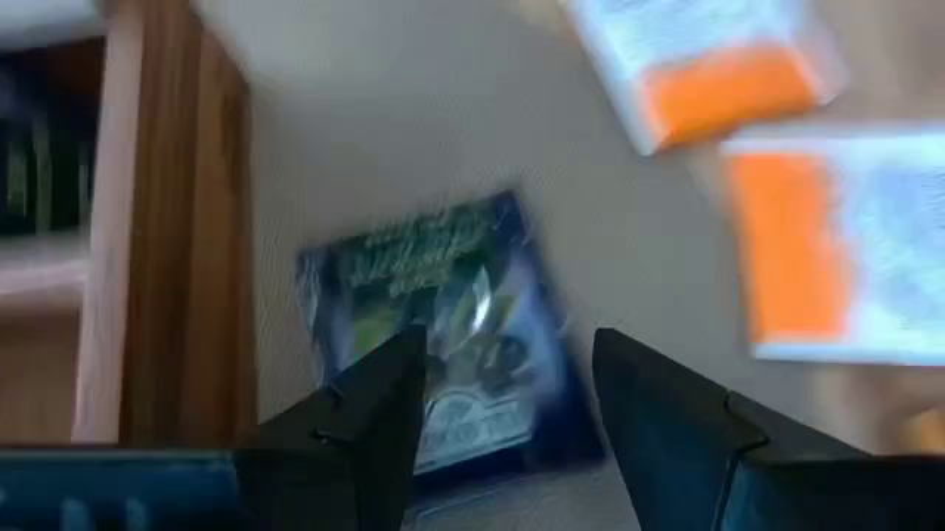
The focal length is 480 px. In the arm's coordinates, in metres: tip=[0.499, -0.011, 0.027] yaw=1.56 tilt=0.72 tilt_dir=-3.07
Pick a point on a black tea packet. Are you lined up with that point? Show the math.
Black tea packet: at (442, 332)
Where the gripper would land if lowered vertically: (519, 365)
Offset right in the image ≈ -0.020 m
Offset up in the image ≈ 0.009 m
Image right, in the arm's axes = (cos(yaw), sin(yaw)) = (cos(1.56), sin(1.56)) = (0.011, 1.000)
Image up, in the arm's axes = (-sin(yaw), cos(yaw)) = (-1.000, 0.011)
Move = offset right * image right + offset up * image up = -0.020 * (0.011, 1.000) + 0.009 * (-1.000, 0.011) = (-0.009, -0.020) m
Goal = tip + move = (0.499, -0.011) + (-0.009, -0.020) = (0.490, -0.031) m
Length of the move = sqrt((-0.009)^2 + (-0.020)^2) = 0.022 m
Lined up (within 0.02 m)? 0.022 >= 0.02, so no
